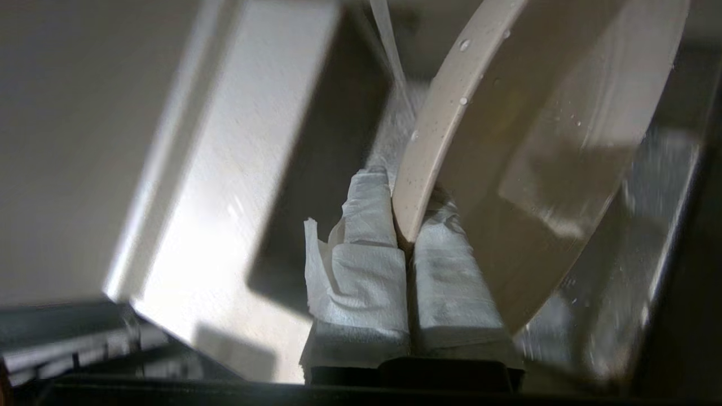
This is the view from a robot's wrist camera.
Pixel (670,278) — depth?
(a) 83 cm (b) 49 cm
b
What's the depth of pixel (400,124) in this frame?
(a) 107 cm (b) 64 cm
b
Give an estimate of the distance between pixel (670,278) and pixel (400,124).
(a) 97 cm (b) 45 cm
b
